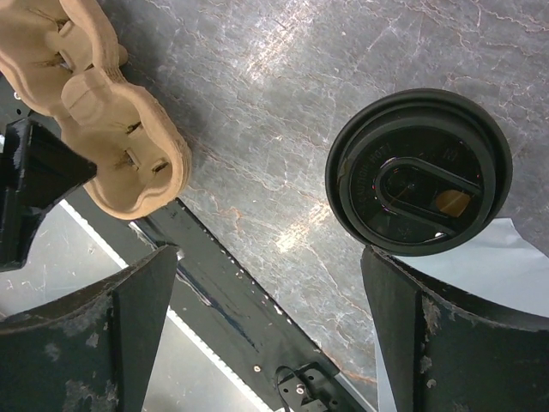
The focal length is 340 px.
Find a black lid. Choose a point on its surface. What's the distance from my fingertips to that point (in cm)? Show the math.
Where the fingertips would meet: pixel (268, 253), depth ≈ 14.9 cm
Black lid: pixel (418, 167), depth ≈ 15.7 cm
Ahead = object depth − fingertip depth = 15.7 − 14.9 = 0.8 cm
Right of the fingertips ≈ 7.0 cm
Down from the fingertips ≈ -3.9 cm
Straight-line distance = √(ahead² + right² + down²) = √(0.8² + 7.0² + (-3.9)²) = 8.1 cm
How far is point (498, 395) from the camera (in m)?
0.064
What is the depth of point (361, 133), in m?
0.164
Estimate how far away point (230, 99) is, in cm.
30.0
